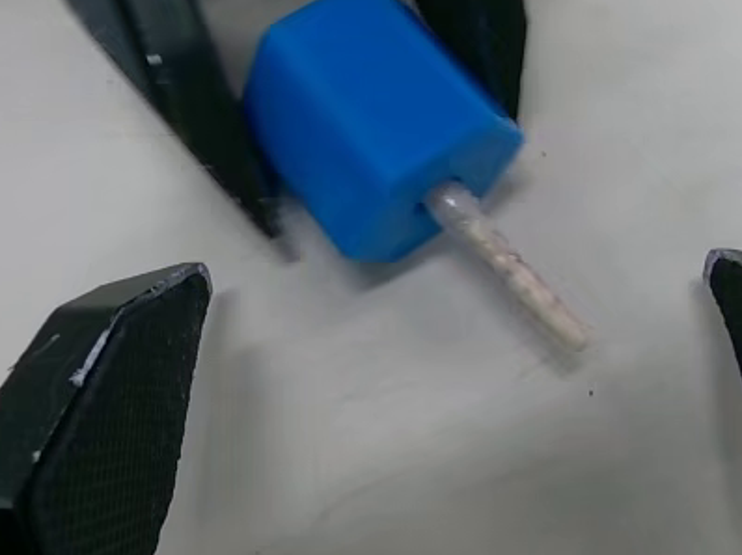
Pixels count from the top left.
the light blue block at (x=362, y=110) depth from viewpoint: 4 inches.
